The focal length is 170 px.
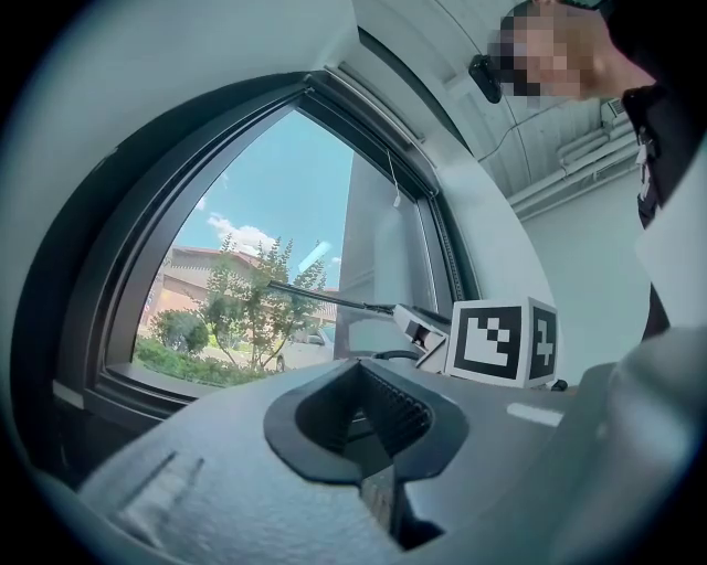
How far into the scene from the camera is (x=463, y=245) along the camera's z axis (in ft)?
1.826

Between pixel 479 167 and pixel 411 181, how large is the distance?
35.5 cm

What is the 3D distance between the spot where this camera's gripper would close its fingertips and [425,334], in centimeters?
9.7

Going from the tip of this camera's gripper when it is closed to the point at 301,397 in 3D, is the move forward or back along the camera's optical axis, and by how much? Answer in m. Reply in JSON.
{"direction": "back", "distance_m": 0.051}

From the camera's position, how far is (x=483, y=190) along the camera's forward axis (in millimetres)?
551

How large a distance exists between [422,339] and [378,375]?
119mm

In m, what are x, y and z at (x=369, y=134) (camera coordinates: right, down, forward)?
(0.044, -0.491, 0.456)

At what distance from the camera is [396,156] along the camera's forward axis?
52.8 centimetres

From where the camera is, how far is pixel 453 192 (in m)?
0.672

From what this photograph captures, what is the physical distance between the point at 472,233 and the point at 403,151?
1.361 ft

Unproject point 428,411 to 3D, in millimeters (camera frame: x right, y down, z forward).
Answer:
(28, 52, 53)

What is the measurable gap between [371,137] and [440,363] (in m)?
0.654

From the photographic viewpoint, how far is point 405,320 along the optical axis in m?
0.216

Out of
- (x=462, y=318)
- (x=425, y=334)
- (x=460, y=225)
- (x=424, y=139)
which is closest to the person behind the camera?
(x=462, y=318)

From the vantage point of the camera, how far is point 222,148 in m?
0.150

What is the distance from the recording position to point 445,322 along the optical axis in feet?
0.743

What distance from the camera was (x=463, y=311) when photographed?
0.424ft

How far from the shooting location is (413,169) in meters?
0.579

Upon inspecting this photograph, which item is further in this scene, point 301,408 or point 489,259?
point 489,259

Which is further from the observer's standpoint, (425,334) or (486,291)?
(486,291)

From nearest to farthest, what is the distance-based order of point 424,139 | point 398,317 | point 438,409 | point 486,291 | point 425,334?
point 438,409 < point 425,334 < point 398,317 < point 486,291 < point 424,139

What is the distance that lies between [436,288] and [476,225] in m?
0.309

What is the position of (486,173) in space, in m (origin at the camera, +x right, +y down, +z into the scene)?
(0.569, -0.464, 0.546)

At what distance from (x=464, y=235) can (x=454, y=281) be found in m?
0.226

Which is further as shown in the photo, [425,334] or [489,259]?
[489,259]

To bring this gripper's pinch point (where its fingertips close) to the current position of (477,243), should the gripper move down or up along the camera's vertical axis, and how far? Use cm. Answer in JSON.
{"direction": "up", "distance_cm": 18.8}

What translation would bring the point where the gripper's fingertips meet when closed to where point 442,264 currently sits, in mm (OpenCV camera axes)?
(296, -107, 441)
